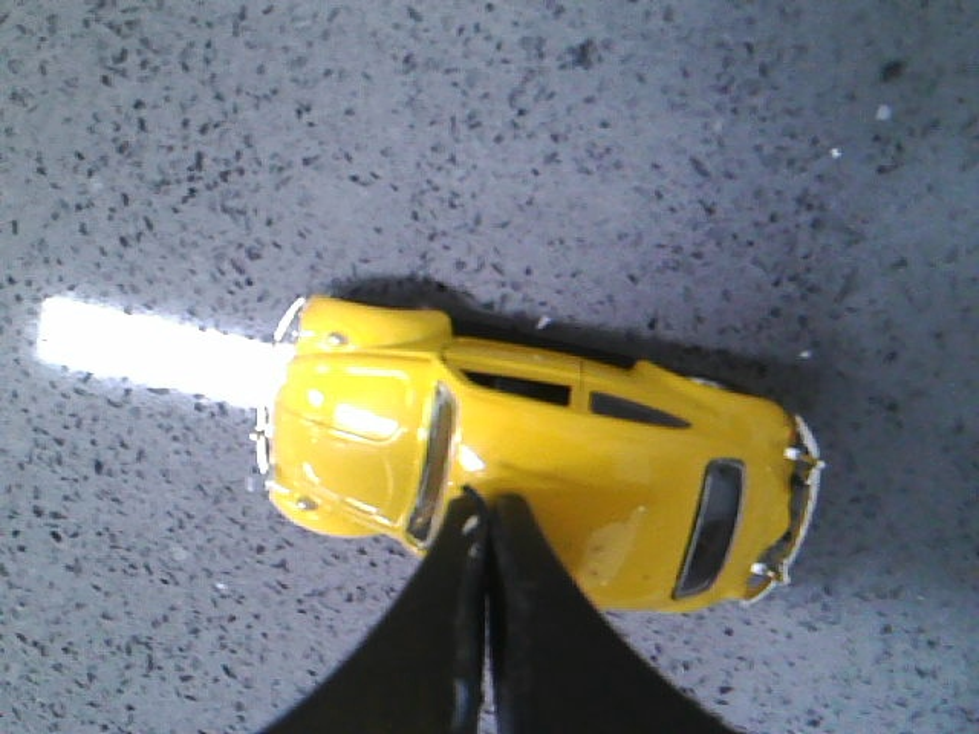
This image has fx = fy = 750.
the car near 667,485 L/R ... right
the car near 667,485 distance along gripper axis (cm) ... 1.4
